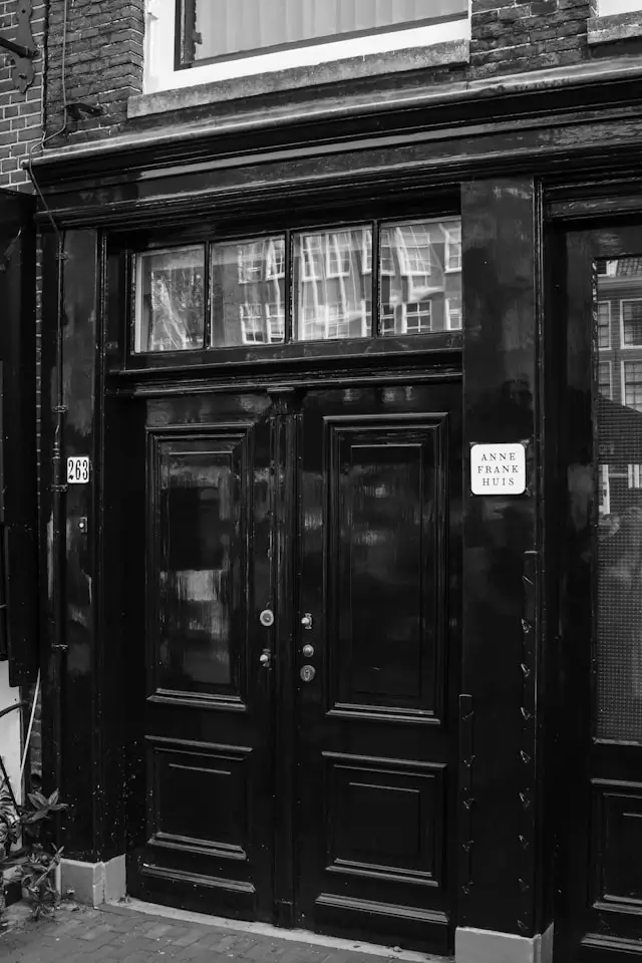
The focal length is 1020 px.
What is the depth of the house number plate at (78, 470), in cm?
544.5
